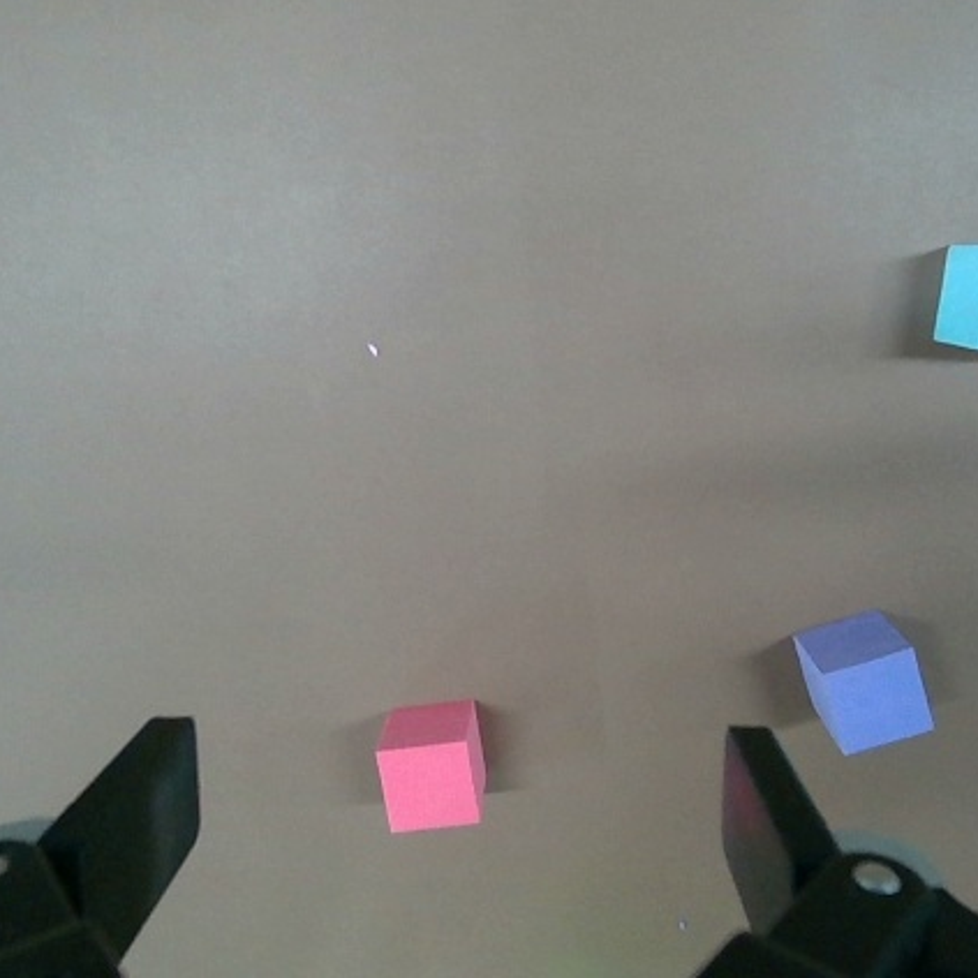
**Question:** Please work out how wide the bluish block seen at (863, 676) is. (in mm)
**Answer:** About 67 mm

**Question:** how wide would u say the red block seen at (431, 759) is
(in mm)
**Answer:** About 66 mm

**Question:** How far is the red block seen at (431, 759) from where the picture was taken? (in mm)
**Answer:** About 576 mm

